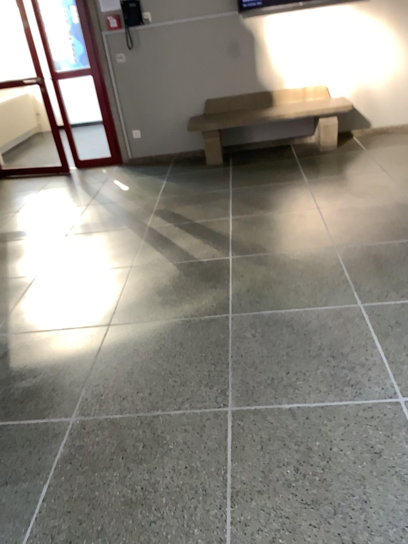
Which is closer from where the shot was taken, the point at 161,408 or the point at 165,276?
the point at 161,408

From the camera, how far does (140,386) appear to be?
83.0 inches

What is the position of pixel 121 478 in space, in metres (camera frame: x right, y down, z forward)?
(-0.31, 0.77, 1.70)

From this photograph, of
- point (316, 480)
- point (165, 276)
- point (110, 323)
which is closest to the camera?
point (316, 480)

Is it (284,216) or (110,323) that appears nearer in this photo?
(110,323)

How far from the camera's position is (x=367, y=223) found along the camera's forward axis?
3.24m

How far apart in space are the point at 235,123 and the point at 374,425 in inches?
145

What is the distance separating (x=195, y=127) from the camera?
487 cm

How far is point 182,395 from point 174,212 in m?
2.20

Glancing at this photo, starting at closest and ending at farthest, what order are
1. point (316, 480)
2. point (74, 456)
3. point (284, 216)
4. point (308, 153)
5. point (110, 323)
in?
1. point (316, 480)
2. point (74, 456)
3. point (110, 323)
4. point (284, 216)
5. point (308, 153)

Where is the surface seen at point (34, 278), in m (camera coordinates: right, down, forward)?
(-1.20, 0.06, 3.21)

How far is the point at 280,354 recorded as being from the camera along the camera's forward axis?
85.4 inches

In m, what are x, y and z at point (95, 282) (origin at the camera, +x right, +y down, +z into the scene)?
(-0.72, 0.08, 3.03)

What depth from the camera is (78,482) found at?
1.71 meters

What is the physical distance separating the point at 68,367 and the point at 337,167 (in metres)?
3.19

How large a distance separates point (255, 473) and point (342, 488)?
298mm

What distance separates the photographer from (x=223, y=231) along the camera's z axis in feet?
11.4

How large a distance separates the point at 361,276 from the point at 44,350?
5.96ft

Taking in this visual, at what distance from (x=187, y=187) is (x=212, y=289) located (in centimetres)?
198

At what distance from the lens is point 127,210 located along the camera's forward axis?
4148 millimetres

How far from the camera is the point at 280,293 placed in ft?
8.58

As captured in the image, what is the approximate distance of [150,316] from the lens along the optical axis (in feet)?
8.50

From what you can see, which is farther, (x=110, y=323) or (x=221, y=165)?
(x=221, y=165)
